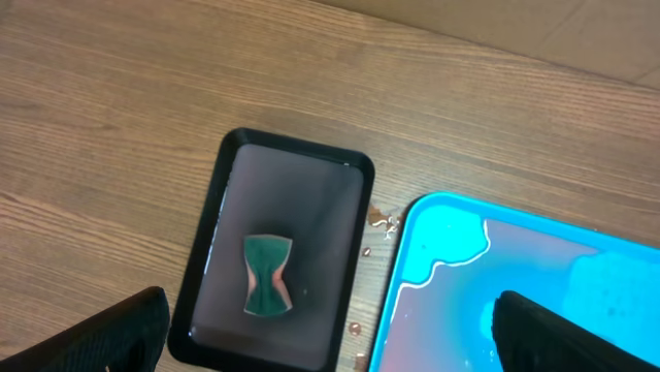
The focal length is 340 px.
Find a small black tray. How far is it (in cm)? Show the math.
Location: (196, 352)
Edge pixels: (194, 241), (354, 275)
Size in the image = √((354 - 194)² + (275 - 241)²) = 164 px
Actual size ≈ 20.0 cm
Distance from the camera = focal length × actual size / size in the image = 340 × 20.0 / 164 = 41.5 cm
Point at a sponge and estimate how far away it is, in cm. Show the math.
Location: (266, 248)
Edge pixels: (267, 234), (268, 315)
Size in the image = √((268 - 267)² + (315 - 234)²) = 81 px
Actual size ≈ 9.1 cm
Distance from the camera = focal length × actual size / size in the image = 340 × 9.1 / 81 = 38.2 cm
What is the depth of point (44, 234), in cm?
42.1
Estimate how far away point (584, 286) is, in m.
0.411
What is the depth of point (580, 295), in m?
0.409
